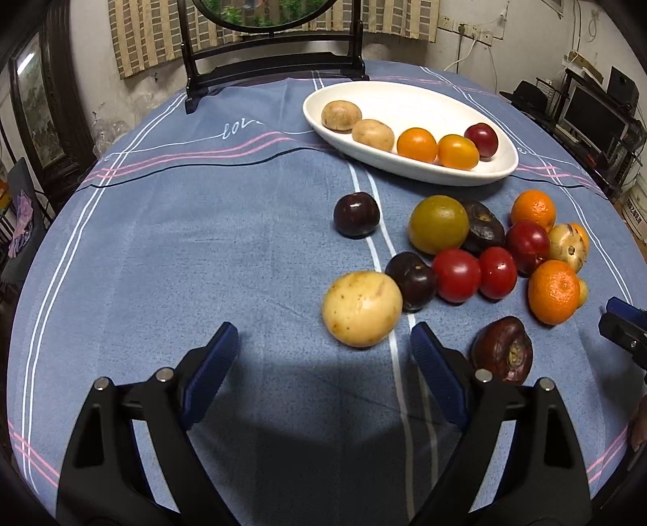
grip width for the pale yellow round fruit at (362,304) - 3 centimeters
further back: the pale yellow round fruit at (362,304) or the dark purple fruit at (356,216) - the dark purple fruit
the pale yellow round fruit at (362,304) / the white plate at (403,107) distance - 32 centimeters
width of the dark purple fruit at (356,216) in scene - 3 centimeters
